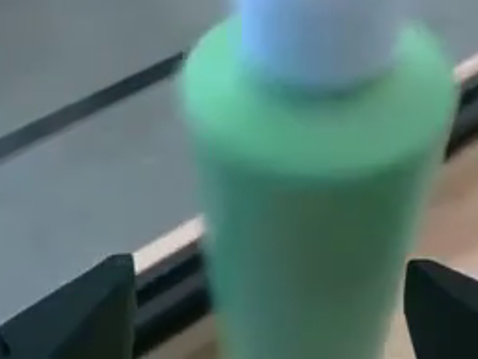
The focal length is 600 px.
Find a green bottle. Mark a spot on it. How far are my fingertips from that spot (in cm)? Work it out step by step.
Where the fingertips would meet: pixel (273, 282), depth ≈ 11.0 cm
Green bottle: pixel (317, 84), depth ≈ 9.6 cm
Forward = object depth - fingertip depth = 9.6 - 11.0 = -1.4 cm
Right of the fingertips ≈ 0.6 cm
Down from the fingertips ≈ -3.4 cm
Distance = √(forward² + right² + down²) = √((-1.4)² + 0.6² + (-3.4)²) = 3.7 cm
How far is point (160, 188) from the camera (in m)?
1.417
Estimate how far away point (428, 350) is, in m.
0.096
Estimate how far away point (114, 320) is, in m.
0.091
